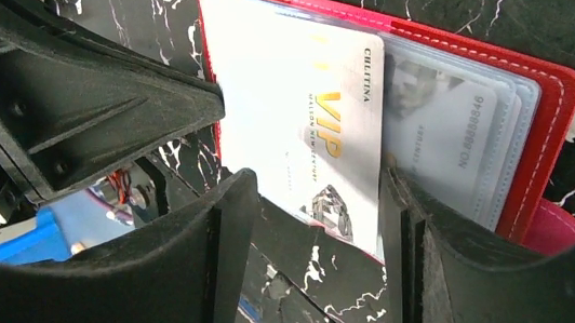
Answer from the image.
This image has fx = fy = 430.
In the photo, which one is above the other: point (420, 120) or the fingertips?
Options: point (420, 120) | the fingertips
point (420, 120)

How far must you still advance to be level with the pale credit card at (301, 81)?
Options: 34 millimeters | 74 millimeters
34 millimeters

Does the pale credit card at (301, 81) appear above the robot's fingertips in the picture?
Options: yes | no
yes

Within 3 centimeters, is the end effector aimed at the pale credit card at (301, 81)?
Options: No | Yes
Yes

